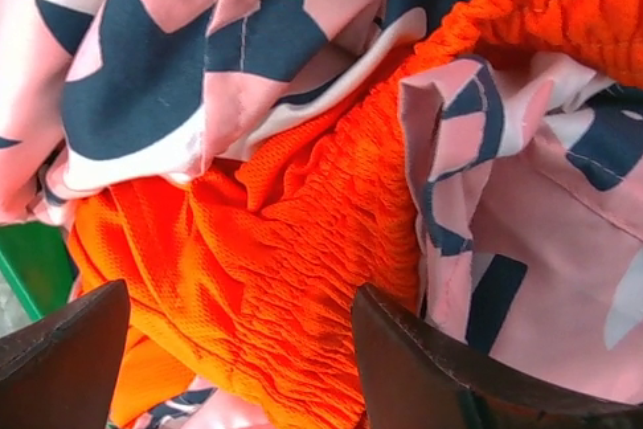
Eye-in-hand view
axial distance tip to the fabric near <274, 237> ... 0.8 inches
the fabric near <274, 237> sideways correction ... right by 0.4 inches
